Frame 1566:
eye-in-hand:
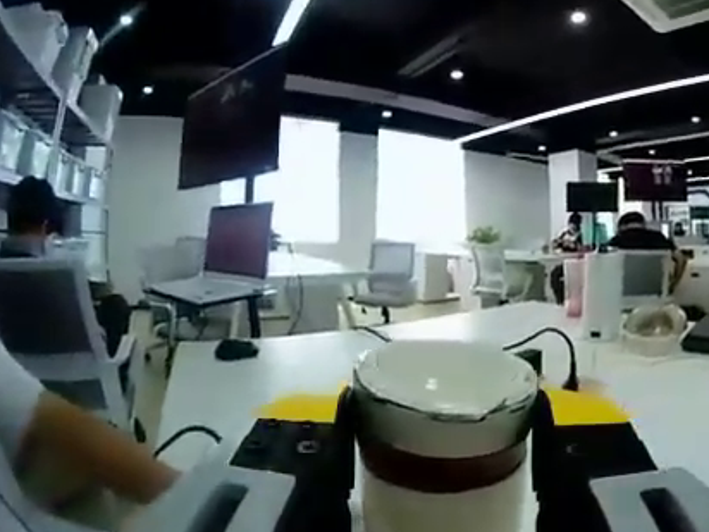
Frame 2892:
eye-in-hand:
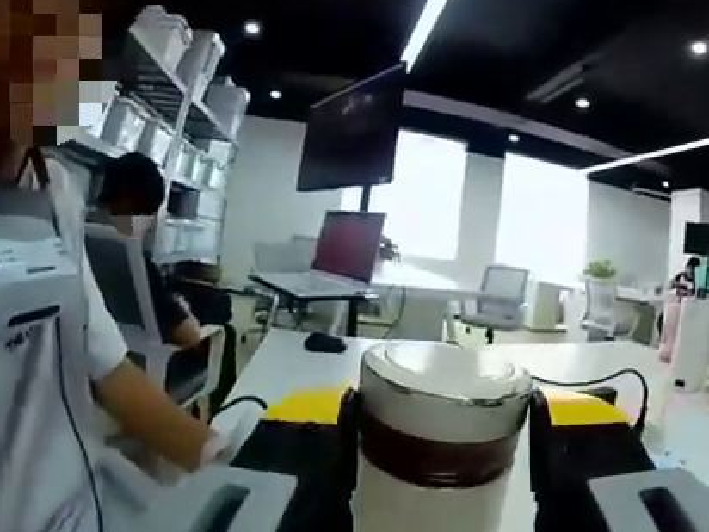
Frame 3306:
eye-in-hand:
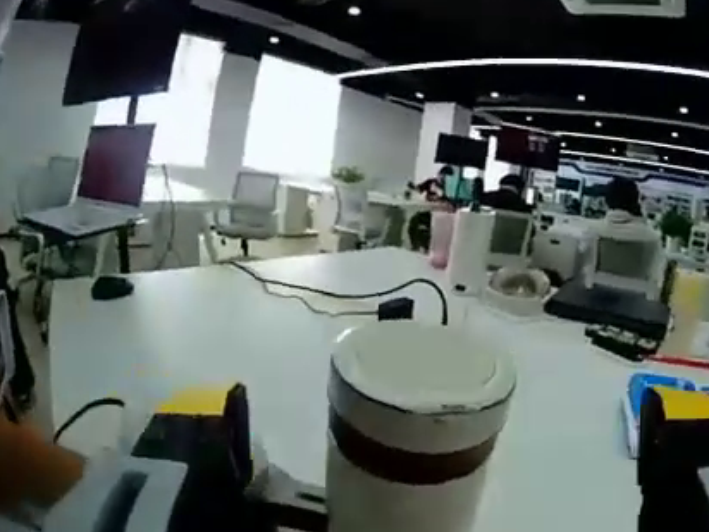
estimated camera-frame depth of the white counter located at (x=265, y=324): 0.64 m
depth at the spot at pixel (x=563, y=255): 2.32 m
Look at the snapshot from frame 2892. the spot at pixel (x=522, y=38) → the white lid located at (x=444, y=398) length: 3.47 m
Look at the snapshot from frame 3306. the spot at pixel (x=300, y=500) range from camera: 0.21 m
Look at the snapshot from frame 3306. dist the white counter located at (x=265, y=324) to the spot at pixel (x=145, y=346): 0.23 m
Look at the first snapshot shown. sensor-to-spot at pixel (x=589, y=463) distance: 0.06 m
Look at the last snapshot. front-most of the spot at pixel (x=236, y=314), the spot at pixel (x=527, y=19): the spot at pixel (x=236, y=314)
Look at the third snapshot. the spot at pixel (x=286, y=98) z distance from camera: 4.97 m
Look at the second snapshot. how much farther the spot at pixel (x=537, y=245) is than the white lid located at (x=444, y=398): 4.77 m
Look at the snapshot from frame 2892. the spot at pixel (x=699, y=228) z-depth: 2.50 m
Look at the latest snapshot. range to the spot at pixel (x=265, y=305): 0.72 m
